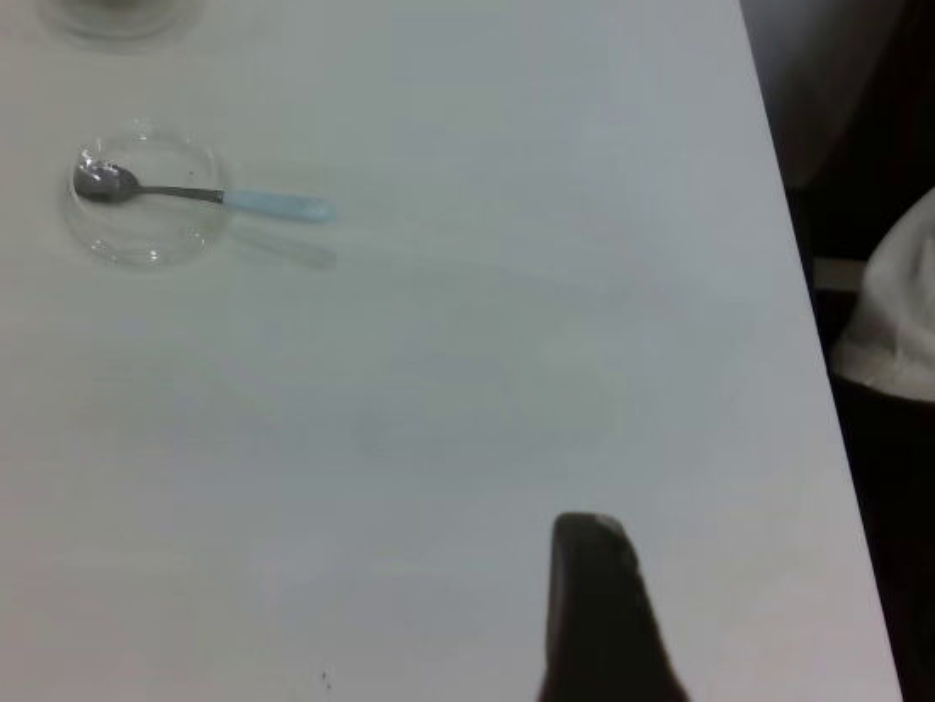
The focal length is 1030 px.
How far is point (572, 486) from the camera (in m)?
0.492
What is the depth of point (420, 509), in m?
0.481
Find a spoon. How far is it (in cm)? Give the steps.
Location: (102, 182)
Endpoints: (73, 177), (331, 220)
Span in pixels = √((331 − 73)² + (220 − 177)²) = 262 px
Actual span ≈ 13.9 cm
Depth = focal length × actual span ÷ span in pixels = 1030 × 13.9 ÷ 262 = 54.6 cm
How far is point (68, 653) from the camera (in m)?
0.436
